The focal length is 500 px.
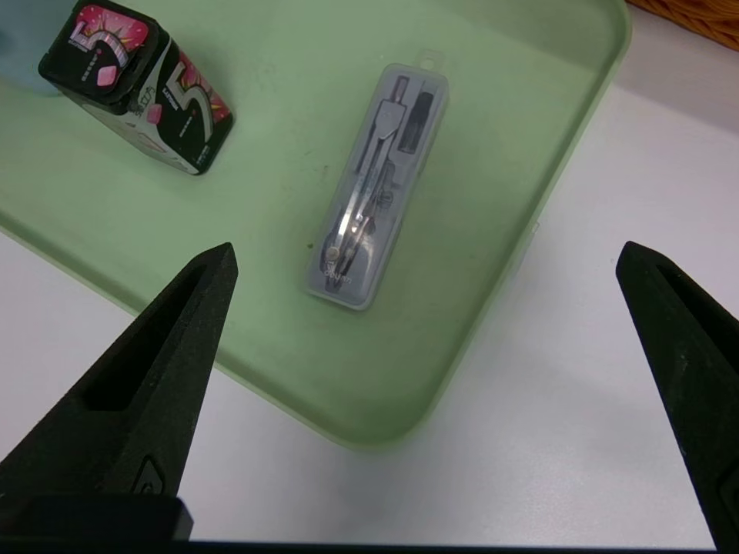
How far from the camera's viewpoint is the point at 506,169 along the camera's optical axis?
0.254 metres

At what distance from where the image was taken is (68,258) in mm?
278

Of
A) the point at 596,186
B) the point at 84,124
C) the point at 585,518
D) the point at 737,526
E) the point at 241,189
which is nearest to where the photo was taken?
the point at 737,526

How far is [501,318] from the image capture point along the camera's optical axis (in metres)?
0.242

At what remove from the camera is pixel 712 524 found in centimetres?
7.9

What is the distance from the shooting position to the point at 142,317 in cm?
9.1

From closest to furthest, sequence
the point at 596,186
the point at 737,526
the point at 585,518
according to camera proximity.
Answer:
the point at 737,526
the point at 585,518
the point at 596,186

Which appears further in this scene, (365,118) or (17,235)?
(17,235)

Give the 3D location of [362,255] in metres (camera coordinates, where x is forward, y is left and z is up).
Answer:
(0.243, 0.003, 0.011)

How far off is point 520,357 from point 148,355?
0.189 metres

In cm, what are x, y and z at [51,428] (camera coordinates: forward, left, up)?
(6.9, 4.4, -2.1)

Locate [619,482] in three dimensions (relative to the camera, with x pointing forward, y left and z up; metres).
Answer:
(0.221, -0.113, -0.093)

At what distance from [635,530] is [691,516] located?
25 millimetres

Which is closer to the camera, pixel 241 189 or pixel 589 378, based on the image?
pixel 589 378

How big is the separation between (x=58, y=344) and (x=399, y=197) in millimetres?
198

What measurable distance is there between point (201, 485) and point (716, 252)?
10.83 inches

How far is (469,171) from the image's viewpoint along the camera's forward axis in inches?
10.09

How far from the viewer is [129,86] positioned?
0.652 ft

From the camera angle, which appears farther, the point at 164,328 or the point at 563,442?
the point at 563,442

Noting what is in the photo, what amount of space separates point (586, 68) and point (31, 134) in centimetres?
31.6

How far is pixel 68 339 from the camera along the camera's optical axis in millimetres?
270

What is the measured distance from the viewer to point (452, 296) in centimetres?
24.5

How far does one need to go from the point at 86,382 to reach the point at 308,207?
0.638 ft
